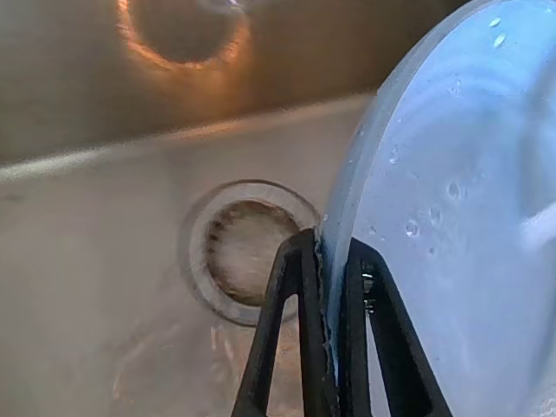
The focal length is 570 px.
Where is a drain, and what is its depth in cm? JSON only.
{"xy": [252, 214], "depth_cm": 45.1}
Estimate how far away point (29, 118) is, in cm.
36.0
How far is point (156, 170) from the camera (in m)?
0.439
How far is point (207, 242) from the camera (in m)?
0.440
